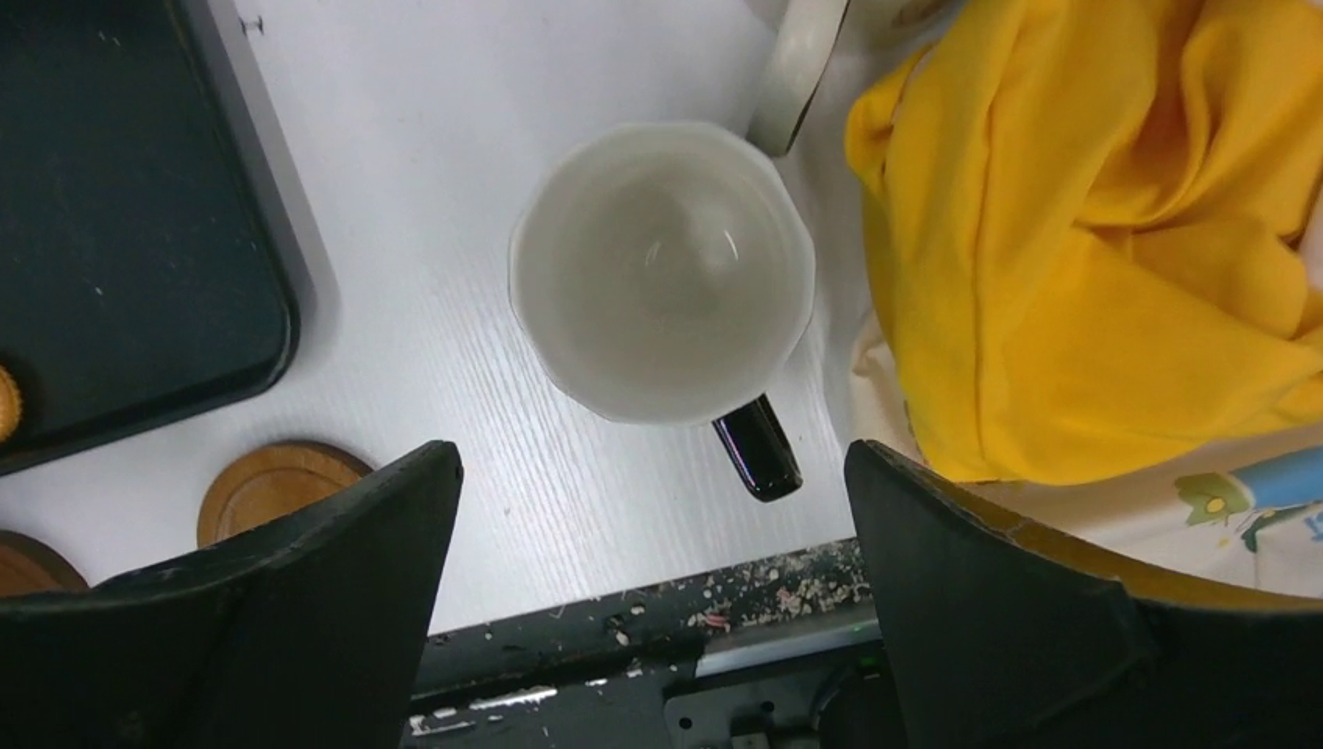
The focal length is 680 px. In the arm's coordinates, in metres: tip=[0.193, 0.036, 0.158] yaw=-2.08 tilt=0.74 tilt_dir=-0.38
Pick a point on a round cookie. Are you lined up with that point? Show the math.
Round cookie: at (287, 475)
Where the gripper would land if lowered straight down: (669, 415)
Gap right in the picture ≈ -0.194 m
Gap up in the picture ≈ -0.056 m
Picture right, in the arm's axes = (cos(yaw), sin(yaw)) = (cos(-2.08), sin(-2.08)) = (-0.487, -0.873)
Picture up, in the arm's axes = (-sin(yaw), cos(yaw)) = (0.873, -0.487)
Move = gap right × picture right + gap up × picture up = -0.194 × (-0.487, -0.873) + (-0.056) × (0.873, -0.487) = (0.046, 0.197) m
New position = tip + move = (0.193, 0.036) + (0.046, 0.197) = (0.239, 0.233) m
Length of the move = √(0.046² + 0.197²) = 0.202 m
Lined up (within 0.02 m)? 0.202 ≥ 0.02, so no
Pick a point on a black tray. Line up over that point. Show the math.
Black tray: at (148, 326)
Where the gripper would land if lowered straight down: (669, 415)
Gap right in the picture ≈ -0.266 m
Gap up in the picture ≈ 0.014 m
Picture right, in the arm's axes = (cos(yaw), sin(yaw)) = (cos(-2.08), sin(-2.08)) = (-0.487, -0.873)
Picture up, in the arm's axes = (-sin(yaw), cos(yaw)) = (0.873, -0.487)
Move = gap right × picture right + gap up × picture up = -0.266 × (-0.487, -0.873) + 0.014 × (0.873, -0.487) = (0.142, 0.225) m
New position = tip + move = (0.193, 0.036) + (0.142, 0.225) = (0.335, 0.261) m
Length of the move = √(0.142² + 0.225²) = 0.266 m
Lined up to begin with (within 0.02 m)? 0.266 ≥ 0.02, so no
